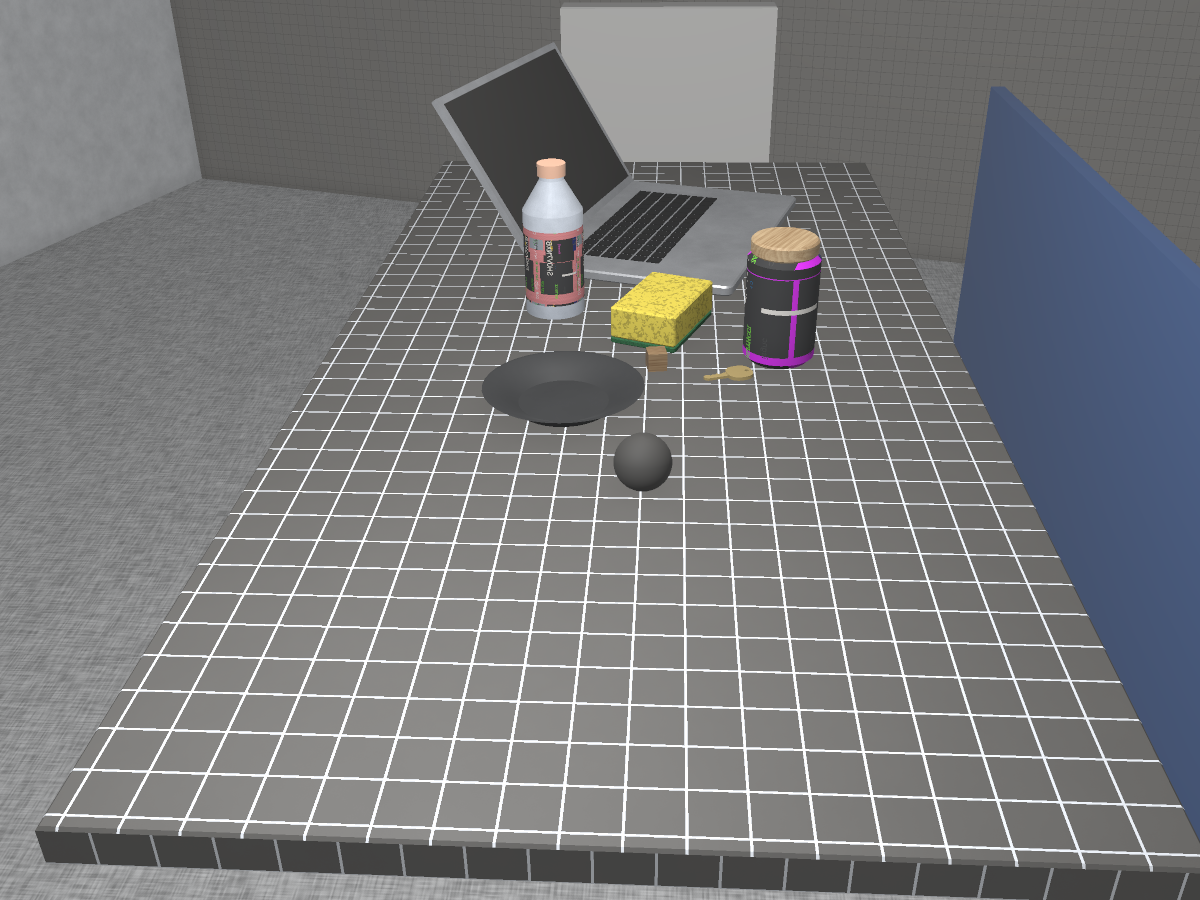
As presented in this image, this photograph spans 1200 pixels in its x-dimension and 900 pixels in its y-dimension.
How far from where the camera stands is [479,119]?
1407 millimetres

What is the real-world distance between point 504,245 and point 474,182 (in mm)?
281

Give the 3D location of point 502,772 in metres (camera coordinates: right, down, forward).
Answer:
(-0.058, 0.191, 0.698)

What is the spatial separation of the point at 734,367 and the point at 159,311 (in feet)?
8.042

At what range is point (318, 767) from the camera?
0.703m

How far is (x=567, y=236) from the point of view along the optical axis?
4.083 ft

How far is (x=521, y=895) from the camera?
1.507 meters

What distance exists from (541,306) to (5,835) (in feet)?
3.470

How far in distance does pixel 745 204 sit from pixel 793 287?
0.500 m

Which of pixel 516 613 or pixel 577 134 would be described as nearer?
pixel 516 613

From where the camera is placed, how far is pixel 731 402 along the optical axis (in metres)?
1.110

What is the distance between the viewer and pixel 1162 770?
0.693m

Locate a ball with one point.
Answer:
(642, 462)

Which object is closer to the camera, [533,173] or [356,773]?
[356,773]

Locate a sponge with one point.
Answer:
[661,311]

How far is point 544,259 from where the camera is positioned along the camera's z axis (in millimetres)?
1254

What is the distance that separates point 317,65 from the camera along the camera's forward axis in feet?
12.823

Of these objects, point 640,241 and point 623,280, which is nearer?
point 623,280

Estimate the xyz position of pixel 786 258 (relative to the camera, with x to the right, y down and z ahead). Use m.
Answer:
(0.176, -0.180, 1.112)
